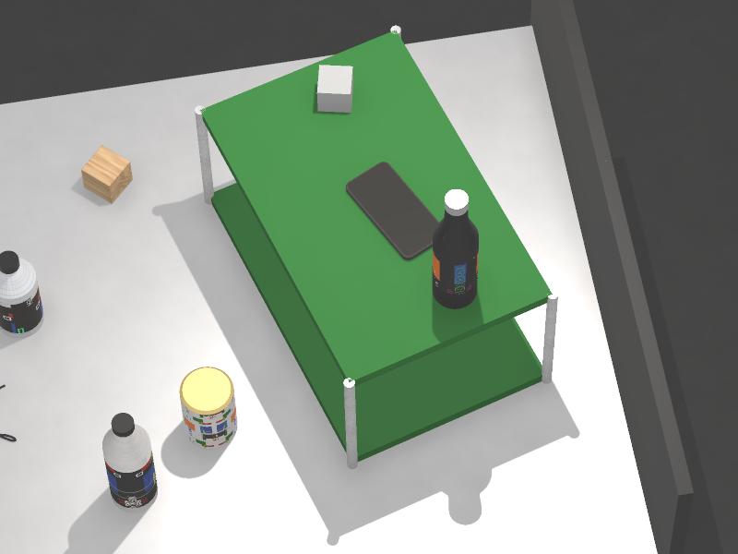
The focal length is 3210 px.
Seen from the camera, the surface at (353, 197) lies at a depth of 4.34 m.
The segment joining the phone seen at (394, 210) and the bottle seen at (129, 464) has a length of 0.49 m.
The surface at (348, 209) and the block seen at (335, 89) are 0.17 m apart.
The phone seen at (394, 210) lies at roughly 4.33 m from the camera.
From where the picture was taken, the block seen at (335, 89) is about 4.39 m away.
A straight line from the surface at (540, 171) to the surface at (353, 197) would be 0.41 m long.
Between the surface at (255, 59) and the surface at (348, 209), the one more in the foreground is the surface at (348, 209).
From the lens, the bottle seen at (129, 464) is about 4.26 m away.
